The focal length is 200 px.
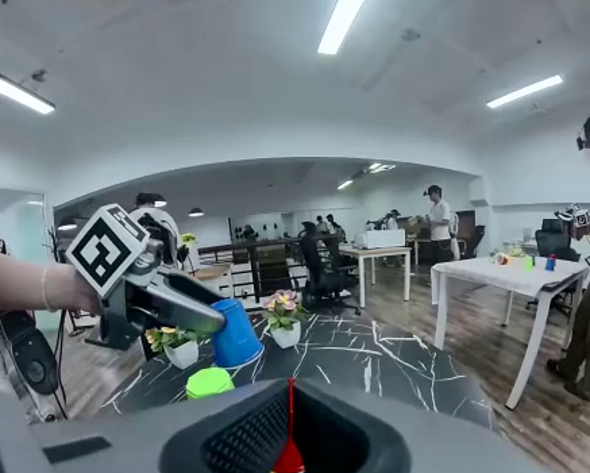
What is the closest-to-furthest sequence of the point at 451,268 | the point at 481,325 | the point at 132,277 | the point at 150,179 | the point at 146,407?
the point at 132,277 < the point at 146,407 < the point at 451,268 < the point at 481,325 < the point at 150,179

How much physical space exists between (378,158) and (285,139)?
1.448 metres

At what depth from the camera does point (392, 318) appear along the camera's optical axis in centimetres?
204.3

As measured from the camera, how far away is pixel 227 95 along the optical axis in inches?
98.42

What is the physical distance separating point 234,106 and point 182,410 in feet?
10.403

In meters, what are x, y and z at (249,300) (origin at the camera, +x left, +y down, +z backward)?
(0.718, 0.980, -3.002)

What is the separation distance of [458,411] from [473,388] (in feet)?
0.245

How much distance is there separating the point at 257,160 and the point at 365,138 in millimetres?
1650

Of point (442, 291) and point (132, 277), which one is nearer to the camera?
point (132, 277)

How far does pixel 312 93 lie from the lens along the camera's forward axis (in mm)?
2744

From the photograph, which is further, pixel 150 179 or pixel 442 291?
pixel 150 179

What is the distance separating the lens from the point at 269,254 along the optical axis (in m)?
3.485

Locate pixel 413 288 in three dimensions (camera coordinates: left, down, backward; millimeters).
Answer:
(-1926, 778, -2941)

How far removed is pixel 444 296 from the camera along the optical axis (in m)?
1.227

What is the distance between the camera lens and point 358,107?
2.923 metres

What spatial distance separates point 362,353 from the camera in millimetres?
427

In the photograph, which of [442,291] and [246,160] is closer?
[442,291]

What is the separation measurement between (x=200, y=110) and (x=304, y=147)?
147.4 cm

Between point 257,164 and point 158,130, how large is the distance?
141.7 centimetres

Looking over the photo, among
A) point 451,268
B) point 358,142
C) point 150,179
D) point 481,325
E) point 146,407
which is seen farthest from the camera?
point 358,142

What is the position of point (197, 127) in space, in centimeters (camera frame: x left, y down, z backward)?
(124.8, -146.3, -247.6)

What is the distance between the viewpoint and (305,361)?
0.421 meters

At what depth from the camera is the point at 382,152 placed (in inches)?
120.67
